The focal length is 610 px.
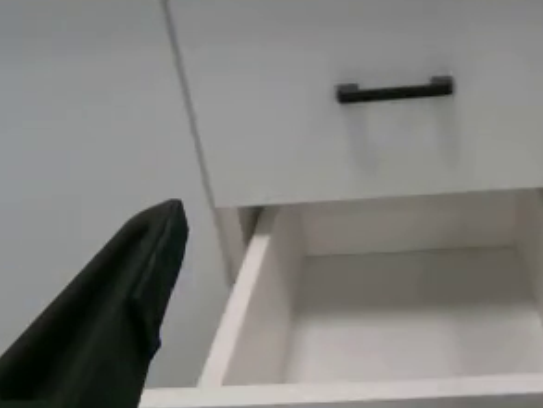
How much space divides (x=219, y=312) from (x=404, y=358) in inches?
8.14

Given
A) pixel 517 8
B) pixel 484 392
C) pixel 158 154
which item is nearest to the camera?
pixel 484 392

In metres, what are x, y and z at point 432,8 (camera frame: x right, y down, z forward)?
(0.137, -0.164, 0.510)

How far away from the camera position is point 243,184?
1.985 feet

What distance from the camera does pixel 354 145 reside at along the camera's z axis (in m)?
0.571

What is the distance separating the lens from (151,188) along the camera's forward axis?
0.621m

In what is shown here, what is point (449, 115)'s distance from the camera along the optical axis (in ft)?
1.786

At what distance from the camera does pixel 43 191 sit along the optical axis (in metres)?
0.642

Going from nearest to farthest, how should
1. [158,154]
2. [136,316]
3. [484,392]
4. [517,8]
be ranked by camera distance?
[136,316], [484,392], [517,8], [158,154]

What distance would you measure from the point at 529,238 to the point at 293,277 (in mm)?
286

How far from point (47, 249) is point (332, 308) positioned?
0.313 meters

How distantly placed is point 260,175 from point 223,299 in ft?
0.492

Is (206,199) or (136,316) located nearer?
(136,316)

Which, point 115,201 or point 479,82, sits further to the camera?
point 115,201

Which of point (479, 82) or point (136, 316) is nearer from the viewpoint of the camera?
point (136, 316)

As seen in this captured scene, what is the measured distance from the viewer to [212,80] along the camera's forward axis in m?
0.568

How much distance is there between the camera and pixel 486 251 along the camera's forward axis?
0.767 m

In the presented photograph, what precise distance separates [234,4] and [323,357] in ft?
1.187

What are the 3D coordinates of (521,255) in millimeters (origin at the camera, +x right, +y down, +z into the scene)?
(315, 63, 724)

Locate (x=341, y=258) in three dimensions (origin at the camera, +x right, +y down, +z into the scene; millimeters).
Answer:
(95, 73, 797)

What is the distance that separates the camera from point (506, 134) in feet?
1.781

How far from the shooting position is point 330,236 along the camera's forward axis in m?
0.797

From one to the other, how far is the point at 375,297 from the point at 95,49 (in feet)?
1.310
